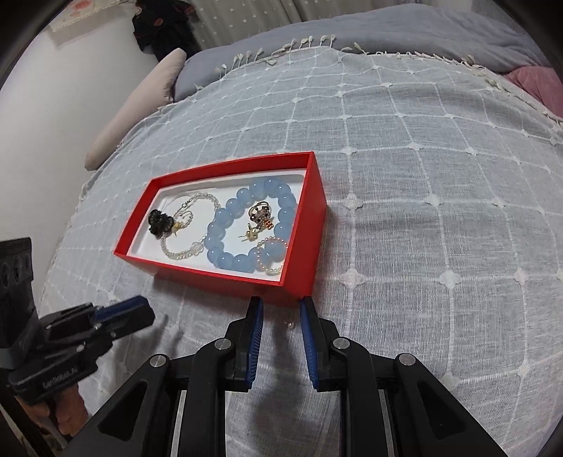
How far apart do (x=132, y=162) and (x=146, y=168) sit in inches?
5.46

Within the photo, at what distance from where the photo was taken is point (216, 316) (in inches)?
6.48

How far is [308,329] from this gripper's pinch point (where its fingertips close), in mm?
40

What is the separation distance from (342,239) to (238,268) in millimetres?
80

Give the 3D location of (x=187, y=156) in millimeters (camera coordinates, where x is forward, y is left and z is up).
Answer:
(311, 157, 151)

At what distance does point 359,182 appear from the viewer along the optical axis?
17.7cm

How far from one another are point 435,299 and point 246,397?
0.477 ft

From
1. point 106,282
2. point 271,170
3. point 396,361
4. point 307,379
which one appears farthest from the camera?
point 106,282

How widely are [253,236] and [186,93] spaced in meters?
0.764

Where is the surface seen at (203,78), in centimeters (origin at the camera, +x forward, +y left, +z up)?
(52.3, 26.4, 56.6)

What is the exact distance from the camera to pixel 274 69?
16.40 inches

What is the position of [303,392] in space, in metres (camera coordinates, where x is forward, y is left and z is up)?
(0.117, -0.013, -0.092)

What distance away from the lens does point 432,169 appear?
0.156 meters

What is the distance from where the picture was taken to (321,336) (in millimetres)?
83

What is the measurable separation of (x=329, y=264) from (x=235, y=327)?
88 mm

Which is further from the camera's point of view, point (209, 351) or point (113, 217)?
point (113, 217)

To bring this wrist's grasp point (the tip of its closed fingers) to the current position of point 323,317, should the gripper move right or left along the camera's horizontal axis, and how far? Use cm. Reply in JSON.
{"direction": "right", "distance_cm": 2.6}

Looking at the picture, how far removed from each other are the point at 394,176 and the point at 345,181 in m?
0.046

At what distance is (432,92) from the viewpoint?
184mm

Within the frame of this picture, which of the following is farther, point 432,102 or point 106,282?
point 106,282

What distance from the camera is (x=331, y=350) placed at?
7.4cm

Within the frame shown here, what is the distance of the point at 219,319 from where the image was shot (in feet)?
0.535

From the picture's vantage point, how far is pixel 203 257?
14.7 cm

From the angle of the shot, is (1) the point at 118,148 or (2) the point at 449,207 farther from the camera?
(1) the point at 118,148

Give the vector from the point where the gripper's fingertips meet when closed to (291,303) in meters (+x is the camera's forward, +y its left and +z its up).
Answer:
(0.005, -0.004, 0.001)

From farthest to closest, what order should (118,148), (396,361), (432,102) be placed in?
(118,148) → (432,102) → (396,361)

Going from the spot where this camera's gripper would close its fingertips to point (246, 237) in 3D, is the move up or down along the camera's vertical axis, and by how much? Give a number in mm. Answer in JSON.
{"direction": "up", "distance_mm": 43}
